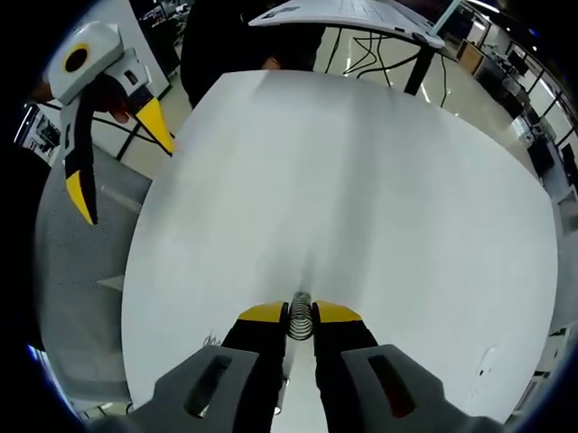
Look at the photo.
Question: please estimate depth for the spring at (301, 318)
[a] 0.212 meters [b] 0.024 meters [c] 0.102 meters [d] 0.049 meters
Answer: c

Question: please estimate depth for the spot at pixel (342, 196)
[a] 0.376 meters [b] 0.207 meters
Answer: b

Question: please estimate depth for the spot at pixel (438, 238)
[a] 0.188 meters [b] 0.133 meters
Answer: a

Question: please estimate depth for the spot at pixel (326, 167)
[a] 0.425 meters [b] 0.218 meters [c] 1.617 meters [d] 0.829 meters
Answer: b

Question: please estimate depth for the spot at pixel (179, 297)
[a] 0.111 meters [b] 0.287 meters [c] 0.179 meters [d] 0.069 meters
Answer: c

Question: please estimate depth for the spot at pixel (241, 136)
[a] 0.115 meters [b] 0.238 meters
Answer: b

